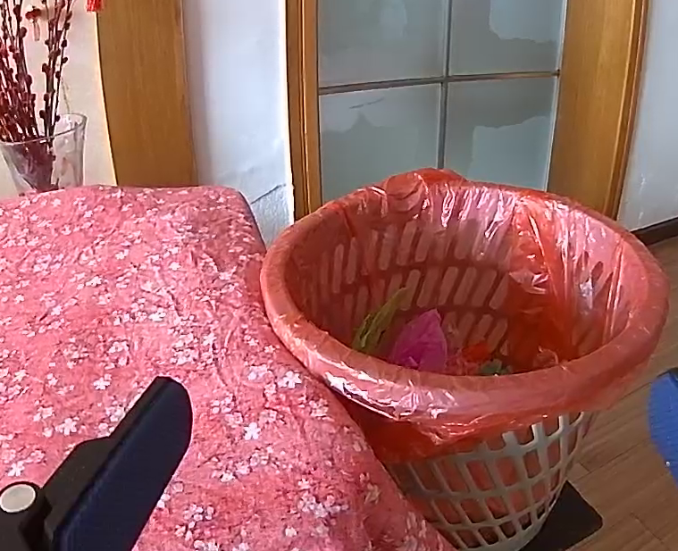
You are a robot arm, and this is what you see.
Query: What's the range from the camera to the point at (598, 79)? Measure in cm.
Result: About 143.4 cm.
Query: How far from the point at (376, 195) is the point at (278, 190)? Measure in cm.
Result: About 70.1 cm.
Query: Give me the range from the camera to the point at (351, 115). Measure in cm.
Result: About 145.4 cm.
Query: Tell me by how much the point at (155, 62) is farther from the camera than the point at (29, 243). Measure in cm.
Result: About 47.1 cm.
